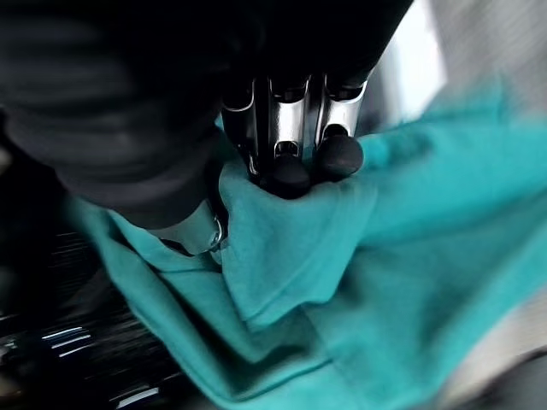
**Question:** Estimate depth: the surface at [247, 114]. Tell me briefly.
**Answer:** Looks like 9.1 cm.

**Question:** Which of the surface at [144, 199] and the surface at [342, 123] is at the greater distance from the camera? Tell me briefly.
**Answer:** The surface at [342, 123].

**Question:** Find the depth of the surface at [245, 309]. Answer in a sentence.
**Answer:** I'd estimate 9.3 cm.

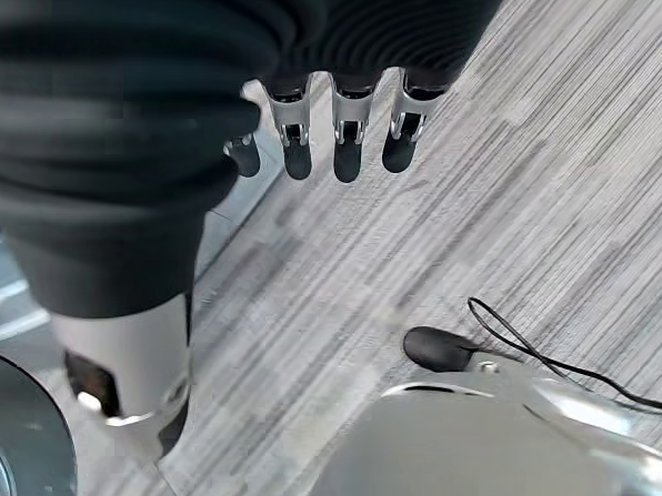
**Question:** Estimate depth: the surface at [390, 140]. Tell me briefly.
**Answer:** Looks like 16.9 cm.

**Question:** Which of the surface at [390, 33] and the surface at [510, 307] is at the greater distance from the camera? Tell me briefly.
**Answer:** The surface at [510, 307].

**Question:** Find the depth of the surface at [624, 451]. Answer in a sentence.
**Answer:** I'd estimate 17.3 cm.

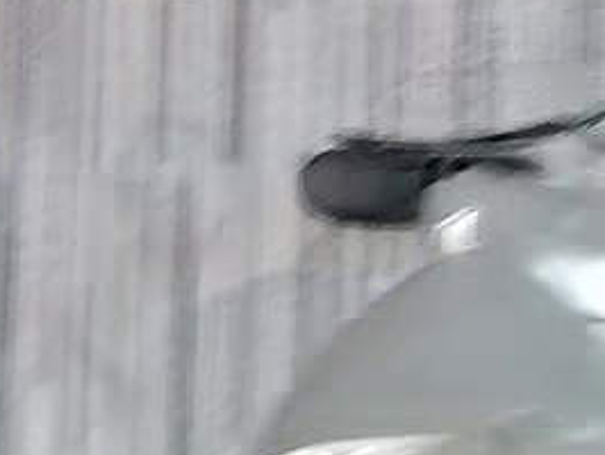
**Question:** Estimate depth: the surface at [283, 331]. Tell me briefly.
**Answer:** Looks like 64.5 cm.

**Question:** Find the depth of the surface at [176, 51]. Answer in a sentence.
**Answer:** I'd estimate 62.9 cm.

